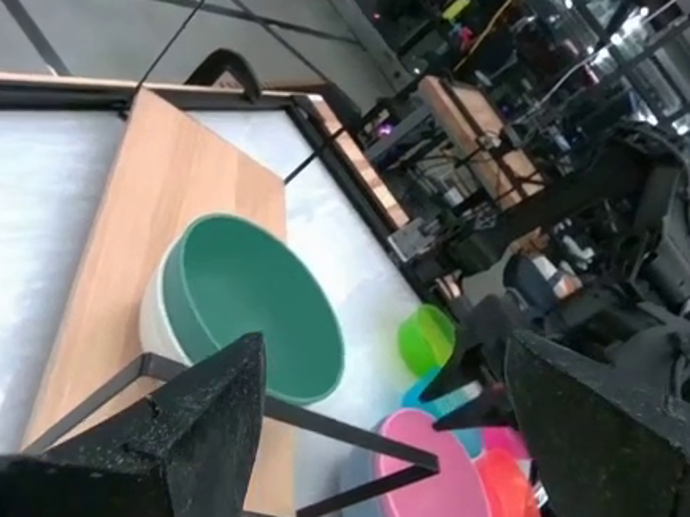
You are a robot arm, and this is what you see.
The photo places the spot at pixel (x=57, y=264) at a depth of 402 mm.
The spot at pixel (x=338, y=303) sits 682 mm from the camera.
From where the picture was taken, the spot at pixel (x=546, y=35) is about 3478 mm away.
